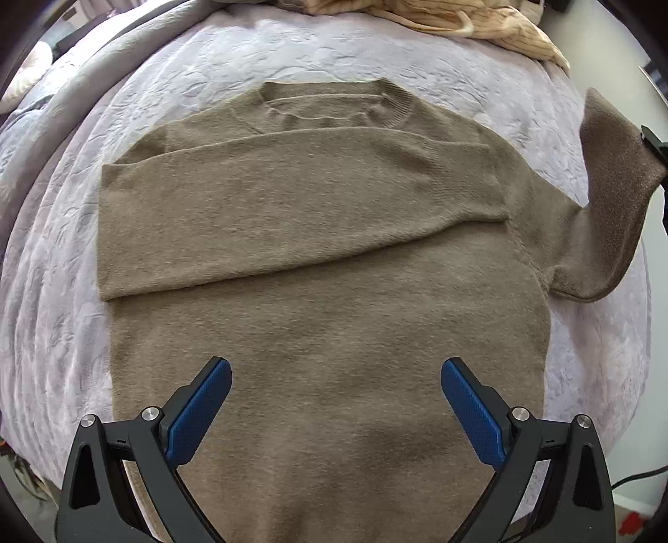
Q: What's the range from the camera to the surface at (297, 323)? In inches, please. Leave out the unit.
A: 6.7
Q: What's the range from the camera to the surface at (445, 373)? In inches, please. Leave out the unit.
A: 4.0
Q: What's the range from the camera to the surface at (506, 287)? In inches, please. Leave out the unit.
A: 7.1
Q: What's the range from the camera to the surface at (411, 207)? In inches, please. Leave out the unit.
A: 7.4
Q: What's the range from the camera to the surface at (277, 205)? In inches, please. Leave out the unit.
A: 7.3
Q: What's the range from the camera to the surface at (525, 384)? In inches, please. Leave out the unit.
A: 6.5
